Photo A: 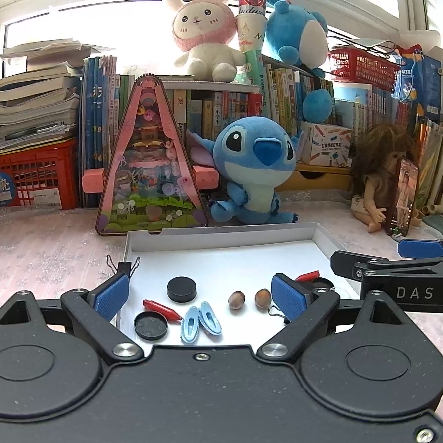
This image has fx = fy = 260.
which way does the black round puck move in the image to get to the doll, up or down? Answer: up
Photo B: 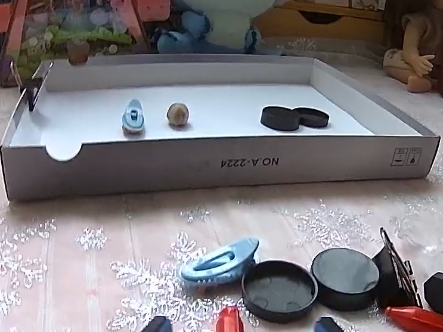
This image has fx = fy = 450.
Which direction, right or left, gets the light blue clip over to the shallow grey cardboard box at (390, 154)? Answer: right
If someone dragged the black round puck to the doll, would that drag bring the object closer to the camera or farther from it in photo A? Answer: farther
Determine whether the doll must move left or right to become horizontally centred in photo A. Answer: left
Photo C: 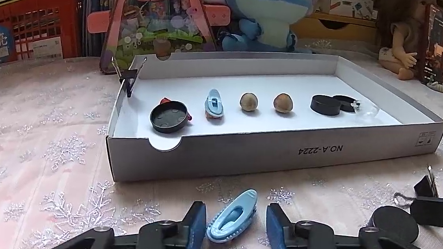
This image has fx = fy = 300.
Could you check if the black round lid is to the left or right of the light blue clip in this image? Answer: right
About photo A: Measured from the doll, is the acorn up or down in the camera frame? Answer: down
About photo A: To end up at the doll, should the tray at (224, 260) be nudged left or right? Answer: right
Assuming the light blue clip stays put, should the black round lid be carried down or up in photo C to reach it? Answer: down
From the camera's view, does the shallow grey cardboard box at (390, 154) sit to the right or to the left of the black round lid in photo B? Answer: right
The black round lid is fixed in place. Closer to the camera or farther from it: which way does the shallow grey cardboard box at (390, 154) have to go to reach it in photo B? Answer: closer
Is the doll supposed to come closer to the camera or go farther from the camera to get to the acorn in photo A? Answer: closer
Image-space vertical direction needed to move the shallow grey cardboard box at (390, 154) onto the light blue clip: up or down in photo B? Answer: down
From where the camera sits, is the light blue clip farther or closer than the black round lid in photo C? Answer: closer
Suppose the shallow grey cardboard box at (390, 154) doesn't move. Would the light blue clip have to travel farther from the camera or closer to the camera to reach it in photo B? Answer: farther
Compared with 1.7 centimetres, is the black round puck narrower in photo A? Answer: no
